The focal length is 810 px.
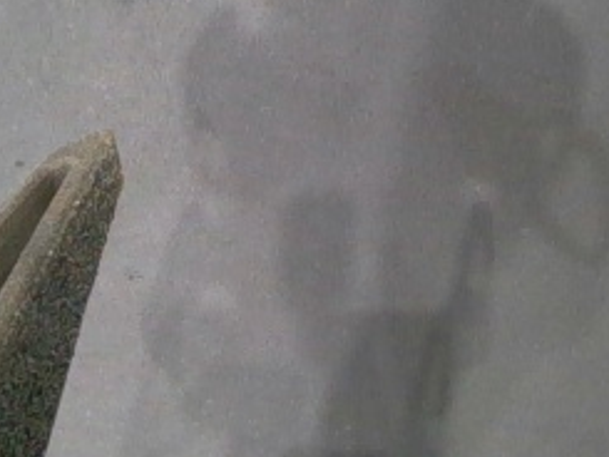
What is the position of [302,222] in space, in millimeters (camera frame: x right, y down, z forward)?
(0, -3, 295)

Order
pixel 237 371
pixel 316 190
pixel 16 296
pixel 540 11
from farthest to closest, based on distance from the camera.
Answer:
pixel 237 371 > pixel 316 190 > pixel 540 11 > pixel 16 296

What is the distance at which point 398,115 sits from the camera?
274 millimetres

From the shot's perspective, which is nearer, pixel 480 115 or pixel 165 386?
pixel 480 115

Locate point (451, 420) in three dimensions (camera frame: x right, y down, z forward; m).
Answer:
(0.061, 0.079, 0.334)

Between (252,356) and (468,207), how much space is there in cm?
10.4

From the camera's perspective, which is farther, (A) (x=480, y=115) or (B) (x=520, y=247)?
(B) (x=520, y=247)

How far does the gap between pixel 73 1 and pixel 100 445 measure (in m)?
0.18

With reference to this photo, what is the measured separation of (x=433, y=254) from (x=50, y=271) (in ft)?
0.70

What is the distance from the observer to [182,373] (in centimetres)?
32.8

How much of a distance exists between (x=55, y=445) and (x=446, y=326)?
0.559ft

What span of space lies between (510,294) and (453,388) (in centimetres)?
4.8

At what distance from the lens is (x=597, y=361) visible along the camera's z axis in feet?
1.04

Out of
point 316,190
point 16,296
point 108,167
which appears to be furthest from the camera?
point 316,190

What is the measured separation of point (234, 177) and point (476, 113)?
0.286 ft

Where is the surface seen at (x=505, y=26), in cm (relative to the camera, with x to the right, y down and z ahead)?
(6.6, -6.7, 25.8)

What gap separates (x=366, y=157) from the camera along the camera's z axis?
0.925 ft

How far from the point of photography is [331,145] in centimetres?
28.0

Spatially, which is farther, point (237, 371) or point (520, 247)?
point (237, 371)

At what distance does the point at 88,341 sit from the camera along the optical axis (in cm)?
32.2

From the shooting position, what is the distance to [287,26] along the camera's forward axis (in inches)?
10.32

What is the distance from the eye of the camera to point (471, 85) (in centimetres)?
26.8

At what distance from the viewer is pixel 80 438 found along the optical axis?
1.131ft
